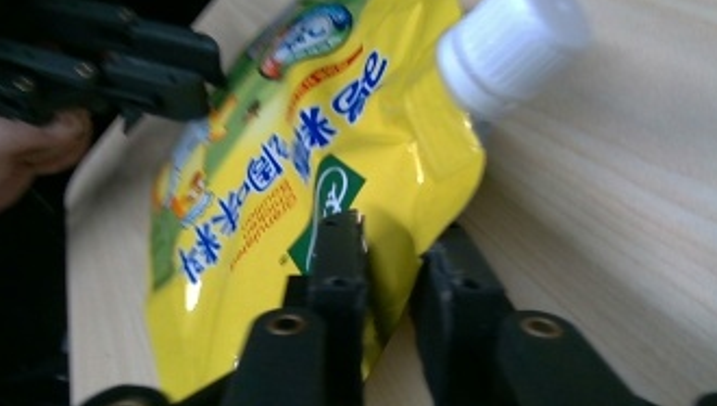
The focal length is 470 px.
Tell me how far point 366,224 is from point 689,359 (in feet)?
0.225

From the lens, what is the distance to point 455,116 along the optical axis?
0.088 meters

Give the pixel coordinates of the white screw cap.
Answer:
(511,40)

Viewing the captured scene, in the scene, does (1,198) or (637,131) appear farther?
(1,198)

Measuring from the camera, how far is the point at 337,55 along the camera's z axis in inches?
6.55

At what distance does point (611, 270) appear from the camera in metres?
0.109

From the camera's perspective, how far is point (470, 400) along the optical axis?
7.6cm

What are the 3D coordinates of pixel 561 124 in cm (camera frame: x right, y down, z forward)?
(5.6, -2.1, 13.3)

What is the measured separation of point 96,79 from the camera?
0.190 m

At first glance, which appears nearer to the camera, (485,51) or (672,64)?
(485,51)

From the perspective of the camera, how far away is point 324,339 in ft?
0.215

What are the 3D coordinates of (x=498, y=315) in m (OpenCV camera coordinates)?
(0.021, 0.017, 0.073)

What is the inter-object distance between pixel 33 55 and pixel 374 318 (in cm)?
18.3

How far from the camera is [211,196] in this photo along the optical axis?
0.583 feet

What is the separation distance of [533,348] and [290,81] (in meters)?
0.135

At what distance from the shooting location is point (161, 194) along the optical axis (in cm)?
21.2

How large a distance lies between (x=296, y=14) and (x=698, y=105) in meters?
0.148

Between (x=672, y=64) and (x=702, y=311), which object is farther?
(x=672, y=64)
